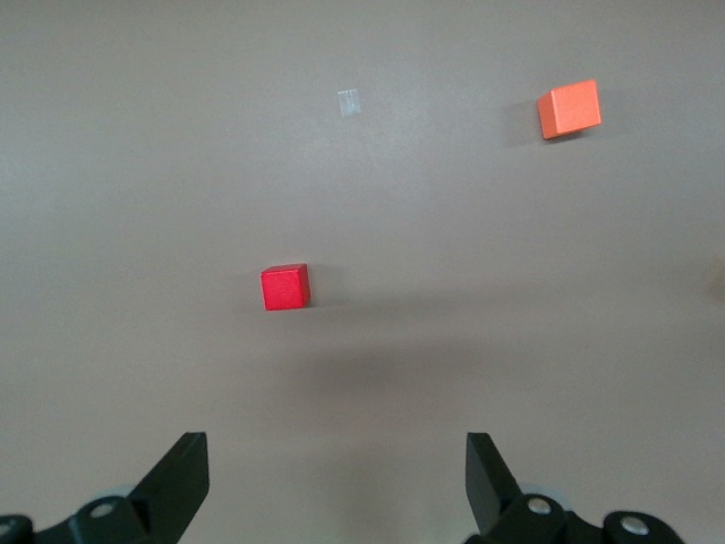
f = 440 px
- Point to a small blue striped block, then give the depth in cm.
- This image doesn't seem to have a small blue striped block in it.
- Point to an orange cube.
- 569,110
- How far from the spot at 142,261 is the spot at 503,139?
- Best guess: 49.3 centimetres.
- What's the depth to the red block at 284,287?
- It's about 52.6 centimetres away.
